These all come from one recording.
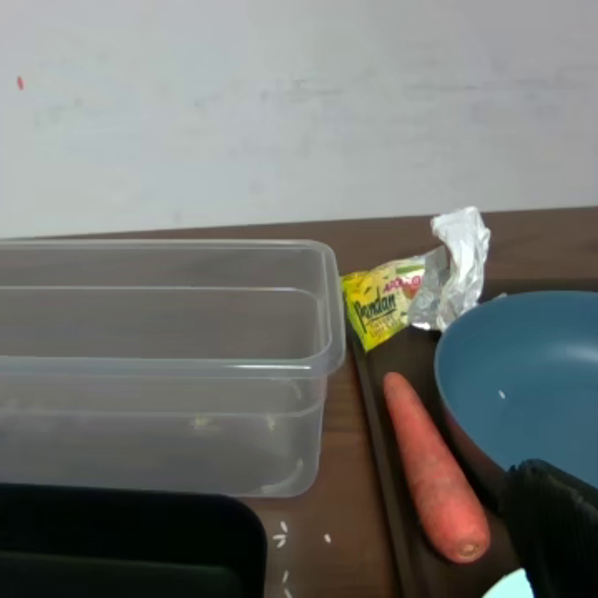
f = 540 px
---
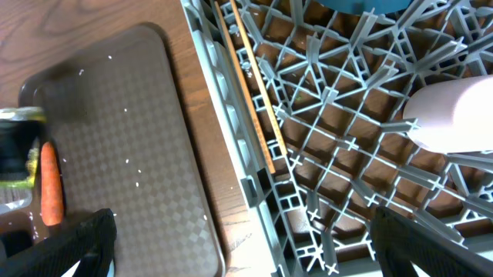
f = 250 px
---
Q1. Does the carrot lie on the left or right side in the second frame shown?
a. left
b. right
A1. a

